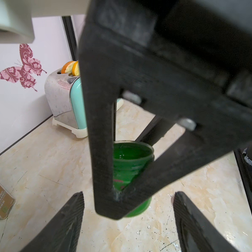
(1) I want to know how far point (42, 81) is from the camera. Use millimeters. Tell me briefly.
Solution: The depth of point (42, 81) is 625 mm.
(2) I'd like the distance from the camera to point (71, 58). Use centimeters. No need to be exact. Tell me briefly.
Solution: From the viewpoint of this photo, point (71, 58) is 76 cm away.
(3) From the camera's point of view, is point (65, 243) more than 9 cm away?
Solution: Nope.
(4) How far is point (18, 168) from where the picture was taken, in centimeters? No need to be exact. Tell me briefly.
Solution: Point (18, 168) sits 43 cm from the camera.
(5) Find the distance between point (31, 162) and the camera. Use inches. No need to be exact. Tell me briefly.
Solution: Point (31, 162) is at a depth of 17 in.
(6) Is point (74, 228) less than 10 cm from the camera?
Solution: Yep.
